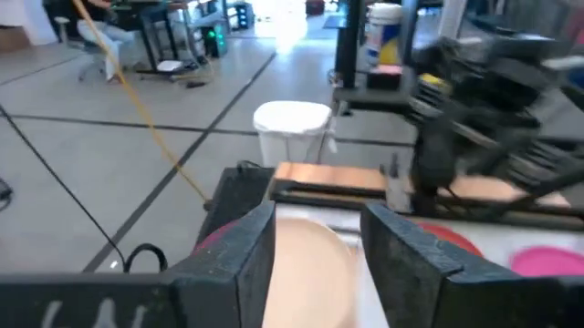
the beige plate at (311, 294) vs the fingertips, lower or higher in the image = lower
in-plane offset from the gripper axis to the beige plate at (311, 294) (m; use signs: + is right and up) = 0.010, -0.214
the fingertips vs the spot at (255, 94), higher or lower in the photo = lower
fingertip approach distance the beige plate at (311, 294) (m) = 0.188
